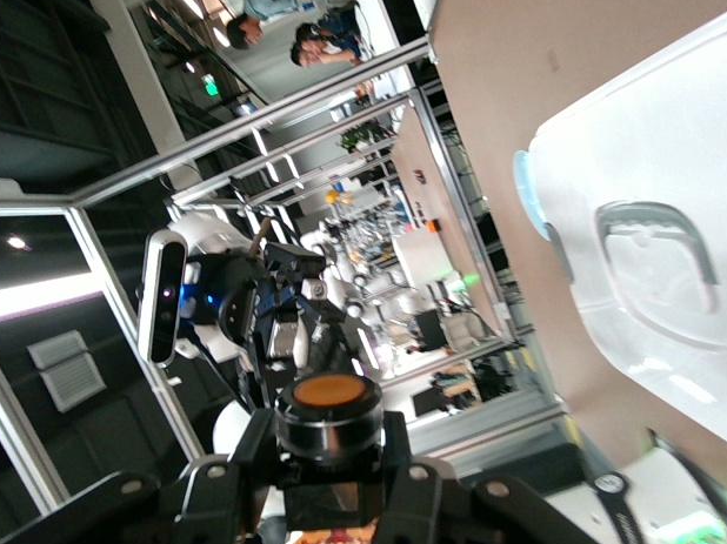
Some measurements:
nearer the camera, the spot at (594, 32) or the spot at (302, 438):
the spot at (302, 438)
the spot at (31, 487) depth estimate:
914 millimeters
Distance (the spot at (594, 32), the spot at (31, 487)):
1245 millimeters
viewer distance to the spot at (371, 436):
141 millimeters
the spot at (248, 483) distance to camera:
122 millimeters
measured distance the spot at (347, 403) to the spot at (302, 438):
17 millimeters
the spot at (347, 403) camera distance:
141 millimeters
